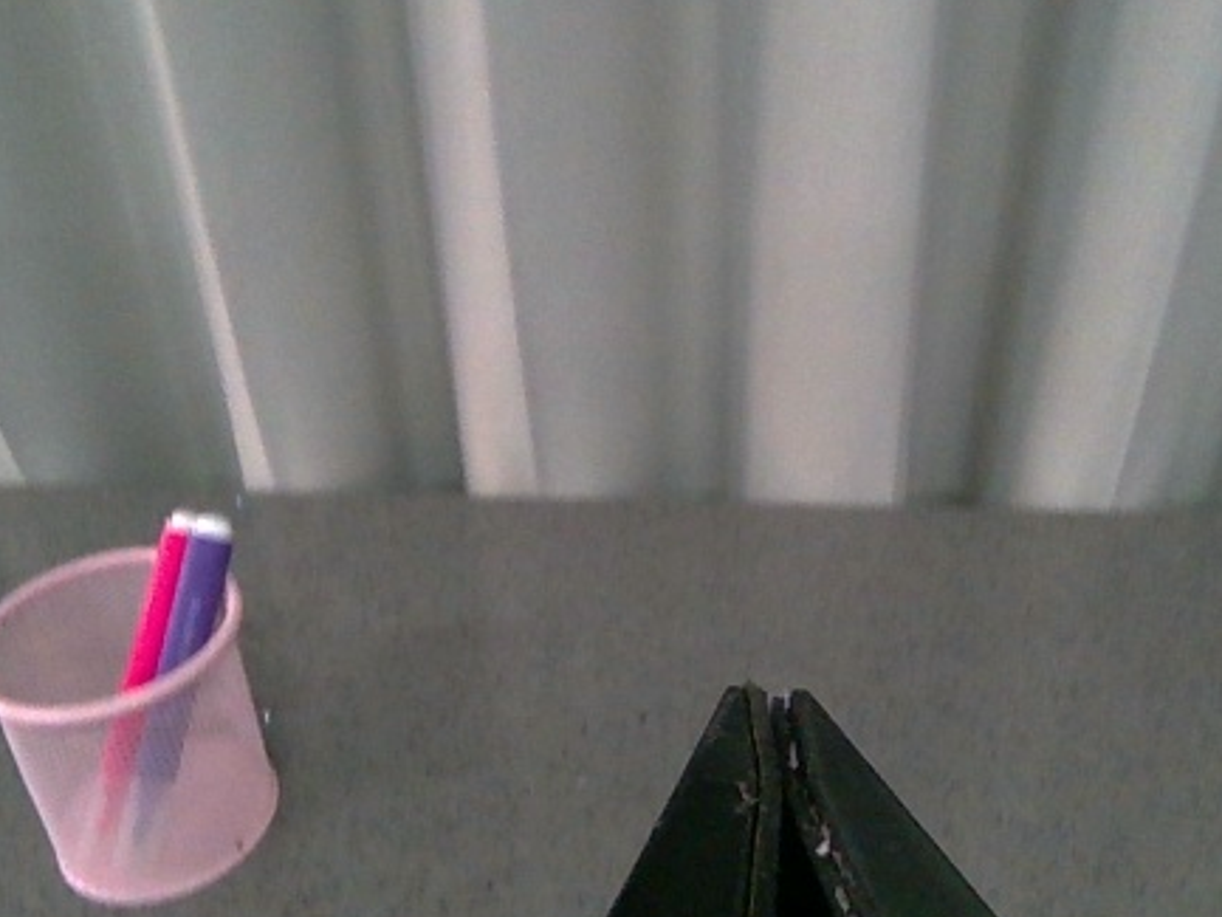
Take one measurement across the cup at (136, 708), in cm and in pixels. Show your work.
Actual span ≈ 13.1 cm
Edge pixels: (65, 566), (221, 876)
Span in the image = √((221 − 65)² + (876 − 566)²) = 347 px
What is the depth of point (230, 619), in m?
0.400
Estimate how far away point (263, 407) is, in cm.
62.9
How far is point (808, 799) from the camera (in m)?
0.082
